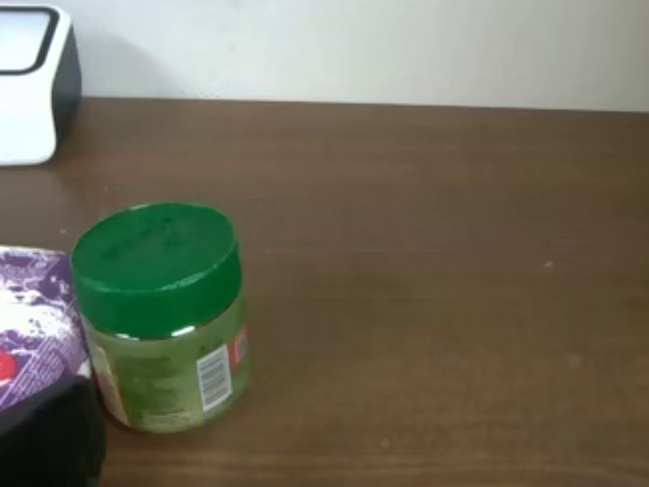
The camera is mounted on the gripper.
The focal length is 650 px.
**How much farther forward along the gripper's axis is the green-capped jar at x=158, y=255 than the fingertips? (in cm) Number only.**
15.5

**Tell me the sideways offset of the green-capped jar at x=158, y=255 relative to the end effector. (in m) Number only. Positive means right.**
-0.109

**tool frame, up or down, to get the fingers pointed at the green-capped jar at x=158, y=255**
down

